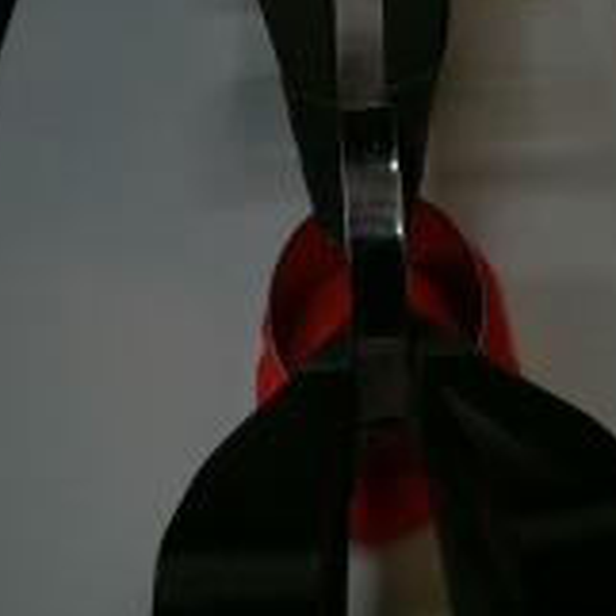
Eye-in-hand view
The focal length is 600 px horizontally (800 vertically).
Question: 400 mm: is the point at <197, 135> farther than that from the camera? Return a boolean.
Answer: false

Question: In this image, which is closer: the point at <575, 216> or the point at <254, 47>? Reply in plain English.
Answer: The point at <575, 216> is in front.

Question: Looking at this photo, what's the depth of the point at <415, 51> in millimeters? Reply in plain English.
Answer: Approximately 147 mm.

